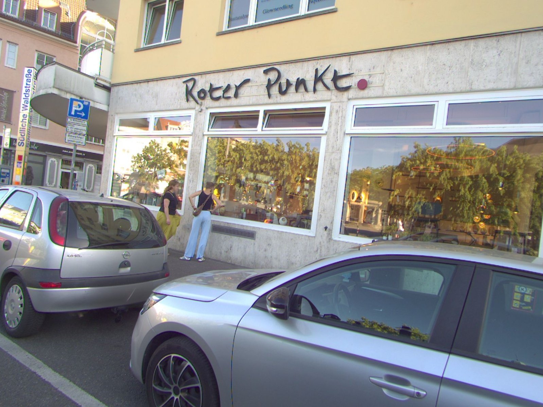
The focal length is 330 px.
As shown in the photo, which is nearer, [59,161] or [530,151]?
[530,151]

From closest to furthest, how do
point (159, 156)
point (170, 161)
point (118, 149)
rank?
point (118, 149) < point (159, 156) < point (170, 161)

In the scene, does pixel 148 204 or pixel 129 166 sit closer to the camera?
pixel 148 204

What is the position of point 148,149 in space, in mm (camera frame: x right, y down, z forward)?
(-4114, -1753, 11269)

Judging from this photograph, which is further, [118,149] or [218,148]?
[118,149]

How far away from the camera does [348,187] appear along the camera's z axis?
21.7 feet

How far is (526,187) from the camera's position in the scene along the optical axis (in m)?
8.34

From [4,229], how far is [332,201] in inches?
195

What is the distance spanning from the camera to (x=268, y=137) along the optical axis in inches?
286

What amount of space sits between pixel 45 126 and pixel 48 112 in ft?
48.7

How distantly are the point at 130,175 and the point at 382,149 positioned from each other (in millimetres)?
8353

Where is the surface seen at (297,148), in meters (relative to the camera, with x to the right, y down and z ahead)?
(0.96, -1.95, 12.42)

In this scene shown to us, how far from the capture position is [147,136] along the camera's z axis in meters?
9.30

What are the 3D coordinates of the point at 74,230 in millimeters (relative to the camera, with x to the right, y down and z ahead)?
(-1955, 257, 3325)

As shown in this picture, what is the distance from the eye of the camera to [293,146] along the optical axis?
1211 cm

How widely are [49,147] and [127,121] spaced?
694 inches

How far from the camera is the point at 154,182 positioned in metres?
9.61

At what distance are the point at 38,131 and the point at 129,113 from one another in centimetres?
1858

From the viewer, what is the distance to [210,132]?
816cm

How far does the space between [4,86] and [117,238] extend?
84.8ft

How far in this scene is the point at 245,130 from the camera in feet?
25.3

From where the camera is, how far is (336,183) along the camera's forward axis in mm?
6427

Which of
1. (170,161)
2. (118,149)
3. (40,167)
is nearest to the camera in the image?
(118,149)
